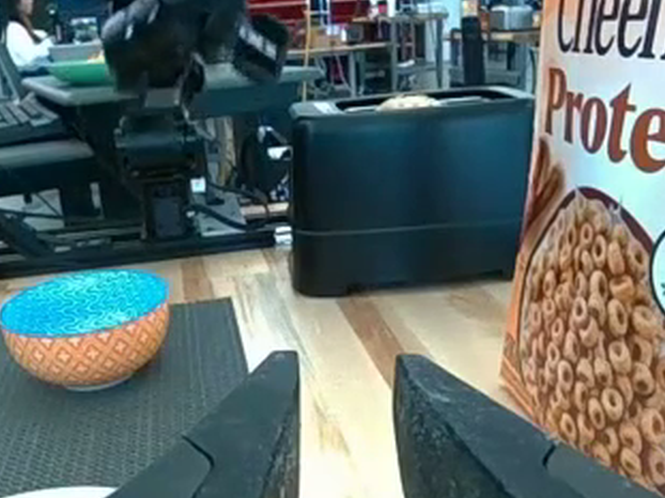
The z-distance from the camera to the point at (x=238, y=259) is 76.5 centimeters.
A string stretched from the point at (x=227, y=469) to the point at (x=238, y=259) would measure 70.6 centimeters.
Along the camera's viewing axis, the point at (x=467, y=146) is 60.6 centimeters out.
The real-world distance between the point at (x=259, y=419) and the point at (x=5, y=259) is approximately 74.8 centimeters.
